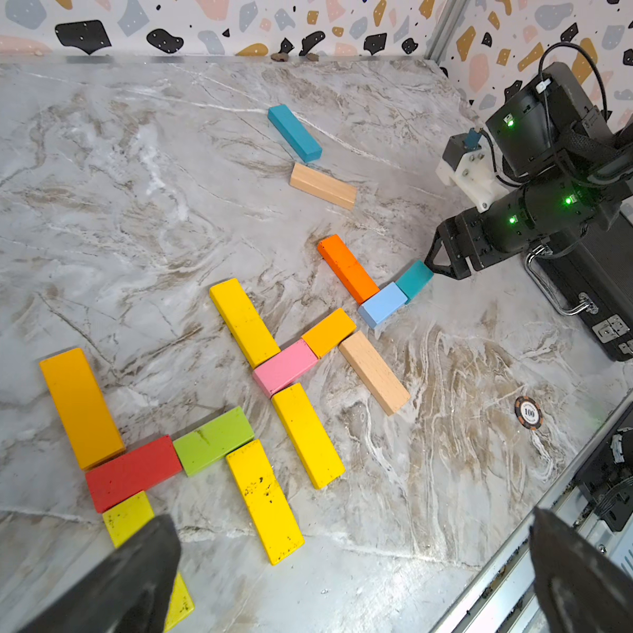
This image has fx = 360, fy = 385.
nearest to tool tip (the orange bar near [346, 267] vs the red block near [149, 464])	the red block
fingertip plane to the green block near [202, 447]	16.2 centimetres
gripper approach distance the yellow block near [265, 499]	14.2 centimetres
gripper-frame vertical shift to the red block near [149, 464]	down 12.6 centimetres
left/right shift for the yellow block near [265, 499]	left 7.3 centimetres
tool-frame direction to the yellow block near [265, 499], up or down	down
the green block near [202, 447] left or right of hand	left
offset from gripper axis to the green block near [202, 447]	left 12.6 centimetres, down 12.9 centimetres
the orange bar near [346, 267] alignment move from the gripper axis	left 0.8 centimetres, down 4.4 centimetres
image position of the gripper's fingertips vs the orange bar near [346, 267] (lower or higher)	lower
